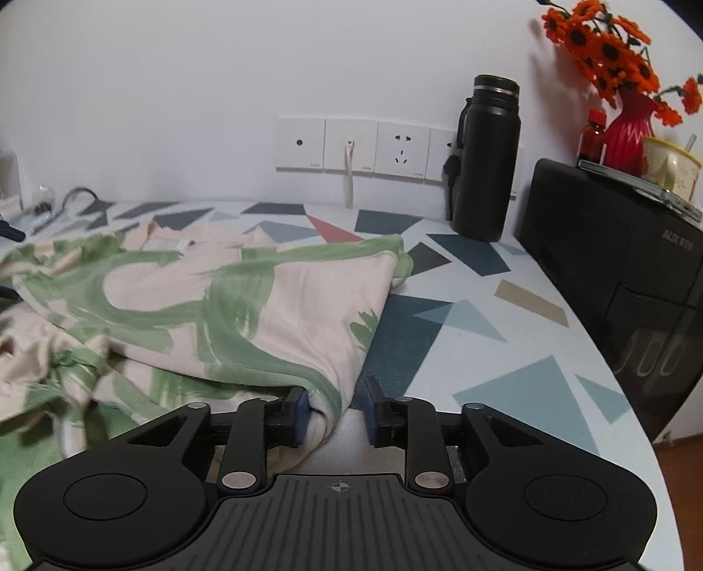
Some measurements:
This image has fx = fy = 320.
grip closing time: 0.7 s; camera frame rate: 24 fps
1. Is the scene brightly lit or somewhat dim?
Somewhat dim
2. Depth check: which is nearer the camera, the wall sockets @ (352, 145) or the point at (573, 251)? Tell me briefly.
The point at (573, 251) is closest.
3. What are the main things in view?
Cloth, table, bottle, sockets, flowers in a vase, black appliance, gripper
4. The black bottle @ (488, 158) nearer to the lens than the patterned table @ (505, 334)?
no
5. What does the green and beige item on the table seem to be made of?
It seems to be made of soft fabric.
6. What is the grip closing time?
0.7 s
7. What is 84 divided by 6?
14
